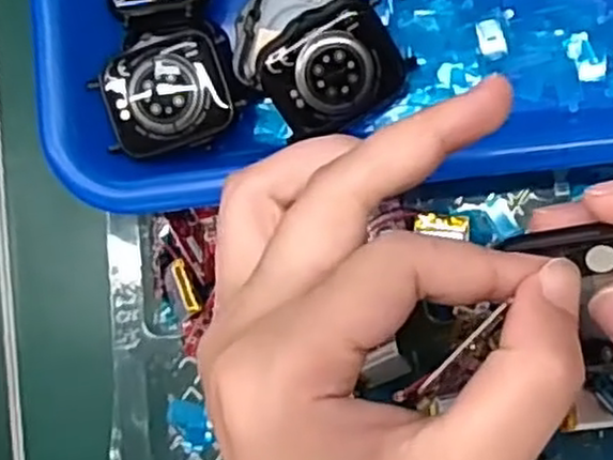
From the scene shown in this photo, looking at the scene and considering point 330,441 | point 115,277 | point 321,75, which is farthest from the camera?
point 115,277

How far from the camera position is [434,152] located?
18.3 centimetres

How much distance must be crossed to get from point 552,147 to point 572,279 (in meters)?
0.091

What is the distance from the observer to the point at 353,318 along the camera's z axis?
0.159 metres

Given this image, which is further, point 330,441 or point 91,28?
point 91,28

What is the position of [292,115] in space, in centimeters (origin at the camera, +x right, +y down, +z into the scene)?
(-0.4, -3.7, 25.2)

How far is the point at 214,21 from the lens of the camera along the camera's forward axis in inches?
10.44

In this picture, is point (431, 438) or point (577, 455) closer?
point (431, 438)

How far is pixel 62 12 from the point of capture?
0.846 ft

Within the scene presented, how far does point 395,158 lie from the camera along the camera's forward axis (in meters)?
0.182

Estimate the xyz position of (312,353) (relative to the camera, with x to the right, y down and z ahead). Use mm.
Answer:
(1, 25, 157)

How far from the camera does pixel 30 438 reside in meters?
0.296

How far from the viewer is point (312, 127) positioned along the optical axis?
253 millimetres

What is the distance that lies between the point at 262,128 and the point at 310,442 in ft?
0.444

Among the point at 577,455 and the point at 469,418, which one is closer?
the point at 469,418

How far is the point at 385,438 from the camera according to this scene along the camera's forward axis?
0.164 meters

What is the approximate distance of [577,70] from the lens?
0.822ft

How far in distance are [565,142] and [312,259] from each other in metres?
0.115

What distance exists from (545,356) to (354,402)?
4.0 centimetres

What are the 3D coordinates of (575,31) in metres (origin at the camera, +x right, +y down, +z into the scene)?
(0.087, -0.065, 0.252)

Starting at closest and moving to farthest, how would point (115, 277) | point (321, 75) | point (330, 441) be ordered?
point (330, 441)
point (321, 75)
point (115, 277)

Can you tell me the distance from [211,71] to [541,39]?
0.108 metres

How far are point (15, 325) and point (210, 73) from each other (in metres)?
0.122
